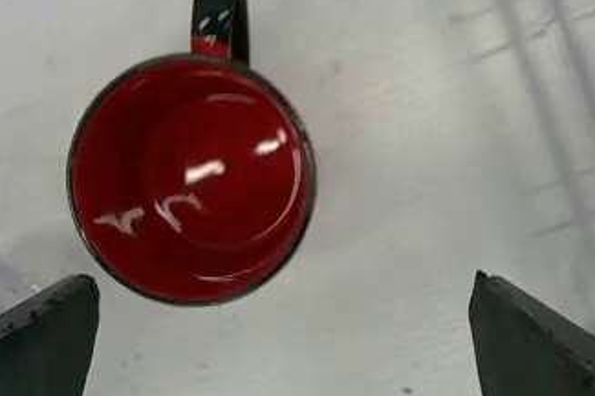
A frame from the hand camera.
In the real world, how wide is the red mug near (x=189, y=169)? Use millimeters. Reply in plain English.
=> Measured across, the red mug near (x=189, y=169) comes to 84 mm.
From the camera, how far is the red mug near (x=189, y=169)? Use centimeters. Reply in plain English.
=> The red mug near (x=189, y=169) is at a depth of 33 cm.
